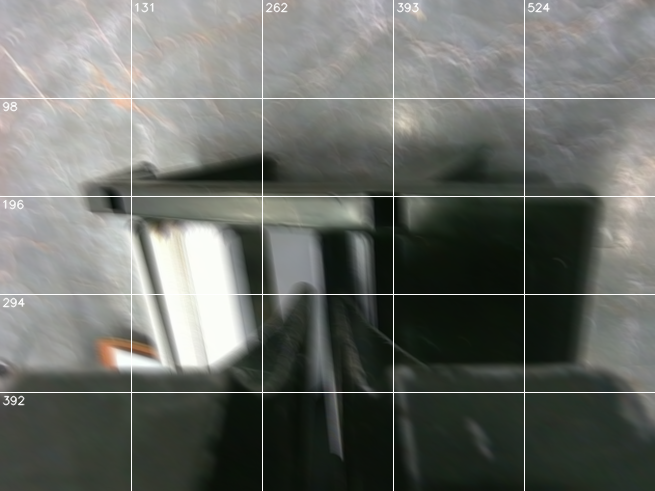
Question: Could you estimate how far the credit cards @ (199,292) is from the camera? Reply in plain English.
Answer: That's 0.151 meters.

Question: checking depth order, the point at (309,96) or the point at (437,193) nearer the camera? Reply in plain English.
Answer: The closer one is the point at (437,193).

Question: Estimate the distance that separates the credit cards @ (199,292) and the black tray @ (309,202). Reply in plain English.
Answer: ~0.083 meters

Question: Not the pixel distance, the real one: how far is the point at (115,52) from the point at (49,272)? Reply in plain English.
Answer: It's about 0.212 meters.

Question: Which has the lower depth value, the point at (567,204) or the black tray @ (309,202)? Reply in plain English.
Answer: The point at (567,204).

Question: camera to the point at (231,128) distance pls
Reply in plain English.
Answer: The camera is 0.193 meters from the point at (231,128).

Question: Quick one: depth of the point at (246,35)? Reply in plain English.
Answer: 0.174 meters, roughly.

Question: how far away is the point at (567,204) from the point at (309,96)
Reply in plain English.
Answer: Best guess: 0.125 meters.

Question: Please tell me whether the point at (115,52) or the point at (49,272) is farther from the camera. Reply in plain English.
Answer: I think the point at (49,272).

